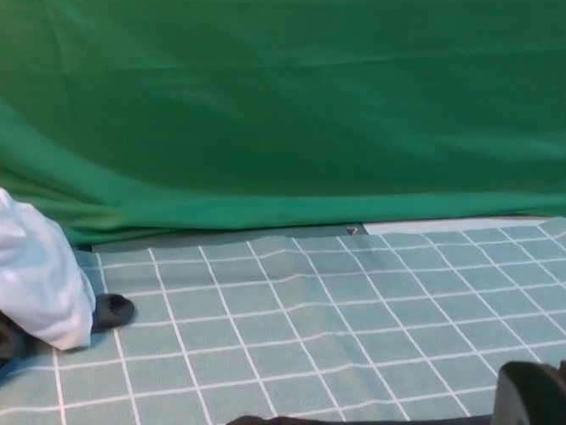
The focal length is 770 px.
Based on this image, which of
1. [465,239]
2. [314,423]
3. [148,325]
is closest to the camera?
[314,423]

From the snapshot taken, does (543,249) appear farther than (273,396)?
Yes

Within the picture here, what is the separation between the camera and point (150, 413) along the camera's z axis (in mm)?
530

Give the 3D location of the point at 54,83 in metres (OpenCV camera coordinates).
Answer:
(-0.200, -0.113, 0.671)

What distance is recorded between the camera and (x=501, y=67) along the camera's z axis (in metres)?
0.793

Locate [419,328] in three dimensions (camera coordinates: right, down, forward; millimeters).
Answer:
(117, 99, 661)

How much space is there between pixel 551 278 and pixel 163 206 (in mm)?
386

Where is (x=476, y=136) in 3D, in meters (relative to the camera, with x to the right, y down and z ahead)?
(0.205, -0.081, 0.827)

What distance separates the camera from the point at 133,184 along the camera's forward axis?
2.413 feet

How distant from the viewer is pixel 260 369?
0.586 meters

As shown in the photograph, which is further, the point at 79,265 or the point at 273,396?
the point at 79,265

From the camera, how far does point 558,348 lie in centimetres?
66.4

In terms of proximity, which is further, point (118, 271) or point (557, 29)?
point (557, 29)

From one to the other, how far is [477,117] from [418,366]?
0.316m

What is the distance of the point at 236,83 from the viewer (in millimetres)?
716

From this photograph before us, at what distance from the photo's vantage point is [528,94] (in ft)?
2.686

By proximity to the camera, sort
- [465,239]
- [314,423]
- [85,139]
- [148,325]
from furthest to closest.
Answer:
1. [465,239]
2. [85,139]
3. [148,325]
4. [314,423]

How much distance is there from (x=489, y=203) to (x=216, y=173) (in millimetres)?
315

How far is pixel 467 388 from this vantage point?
1.968ft

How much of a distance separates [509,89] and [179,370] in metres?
0.463

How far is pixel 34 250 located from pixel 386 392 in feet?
0.946

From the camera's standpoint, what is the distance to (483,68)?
2.579 ft

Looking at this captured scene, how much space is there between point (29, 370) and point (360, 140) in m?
0.401
